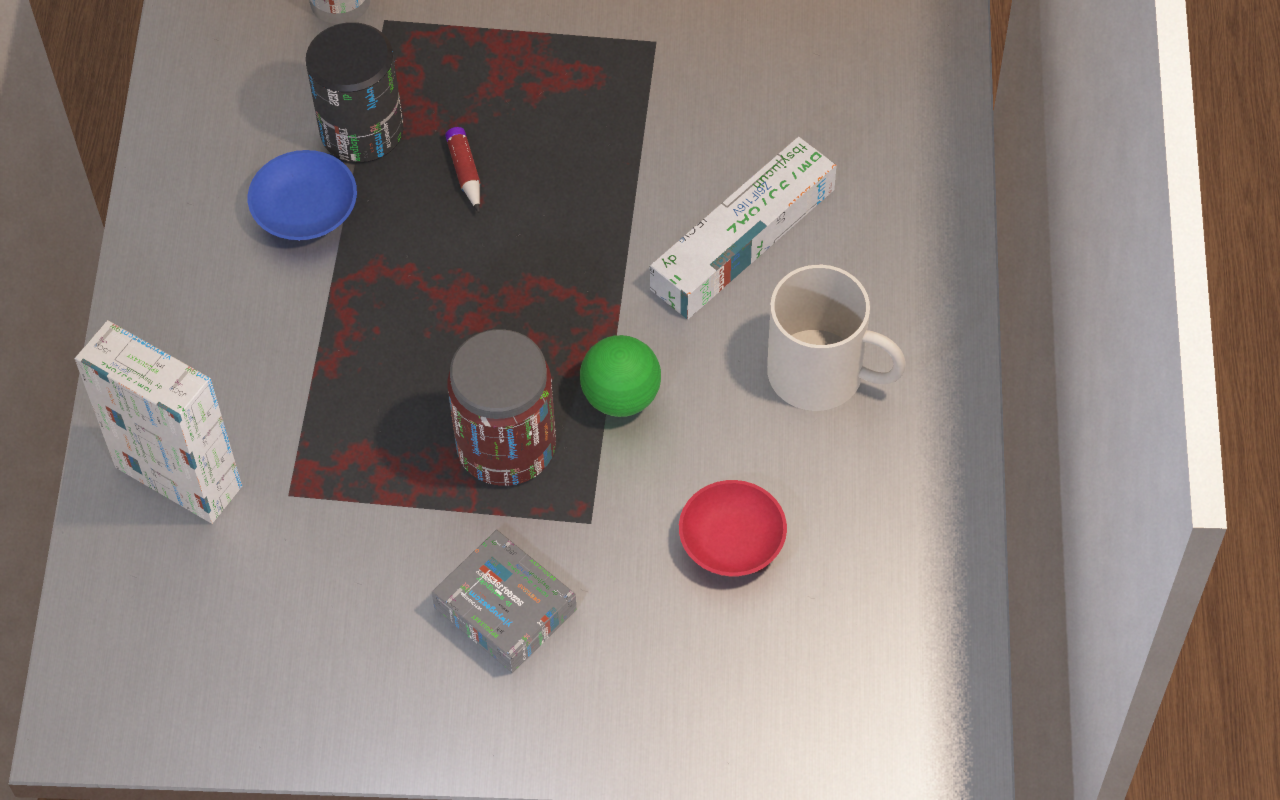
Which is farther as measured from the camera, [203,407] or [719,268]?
[719,268]

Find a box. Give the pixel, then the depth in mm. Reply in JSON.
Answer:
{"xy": [160, 421], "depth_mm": 2039}

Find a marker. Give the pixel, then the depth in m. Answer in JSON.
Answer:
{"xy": [464, 164], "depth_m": 2.314}

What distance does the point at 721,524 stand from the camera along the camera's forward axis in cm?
214.8

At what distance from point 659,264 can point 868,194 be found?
0.685 ft

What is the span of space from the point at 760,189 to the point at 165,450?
1.816 ft

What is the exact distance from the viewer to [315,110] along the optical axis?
7.572ft

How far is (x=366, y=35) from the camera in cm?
227.1

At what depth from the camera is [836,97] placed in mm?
2369

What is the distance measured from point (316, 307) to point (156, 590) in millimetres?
289

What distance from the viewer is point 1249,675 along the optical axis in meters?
2.98

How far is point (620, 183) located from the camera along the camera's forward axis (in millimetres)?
2324

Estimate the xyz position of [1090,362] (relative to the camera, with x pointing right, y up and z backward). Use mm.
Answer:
(347, 29, -2060)

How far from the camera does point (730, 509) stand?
7.067ft

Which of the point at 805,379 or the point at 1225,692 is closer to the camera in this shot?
the point at 805,379

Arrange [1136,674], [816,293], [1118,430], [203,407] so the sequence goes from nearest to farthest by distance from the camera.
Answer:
[1136,674]
[1118,430]
[203,407]
[816,293]

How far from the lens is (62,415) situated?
2.99 meters

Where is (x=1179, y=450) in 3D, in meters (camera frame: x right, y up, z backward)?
(0.332, -0.031, -1.646)

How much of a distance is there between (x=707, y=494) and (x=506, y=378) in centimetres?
19.4
